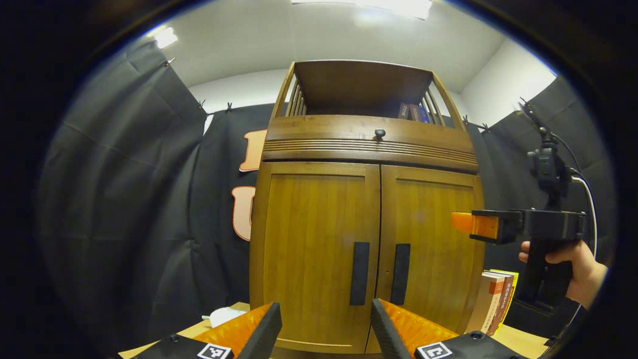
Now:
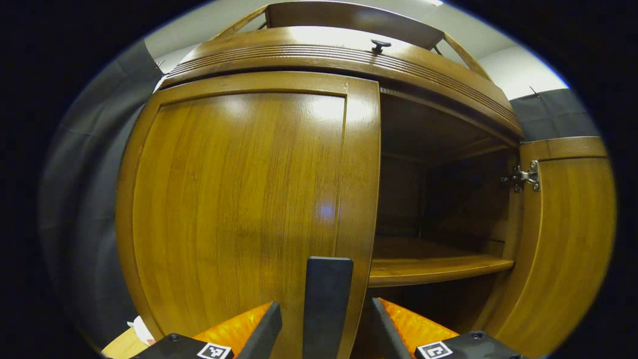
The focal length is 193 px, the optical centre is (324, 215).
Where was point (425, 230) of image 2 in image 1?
hidden
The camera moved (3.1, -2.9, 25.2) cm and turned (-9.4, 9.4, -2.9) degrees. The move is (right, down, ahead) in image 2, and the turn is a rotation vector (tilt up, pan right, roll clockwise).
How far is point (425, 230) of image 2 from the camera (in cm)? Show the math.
Match in image 1: hidden, so can't triangulate
Depth by eye: about 47.5 cm
